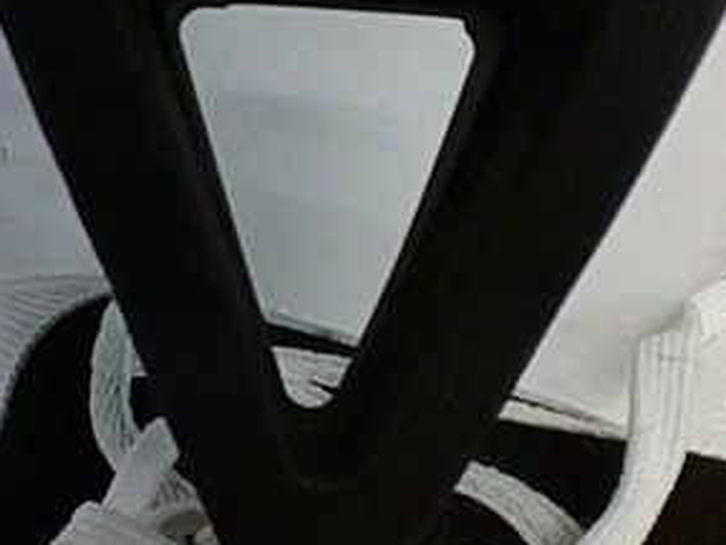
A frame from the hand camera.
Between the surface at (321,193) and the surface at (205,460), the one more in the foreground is the surface at (205,460).
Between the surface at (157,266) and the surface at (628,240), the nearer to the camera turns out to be the surface at (157,266).
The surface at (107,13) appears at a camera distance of 6 cm.
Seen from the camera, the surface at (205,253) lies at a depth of 7 cm.
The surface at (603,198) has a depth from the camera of 7 cm.
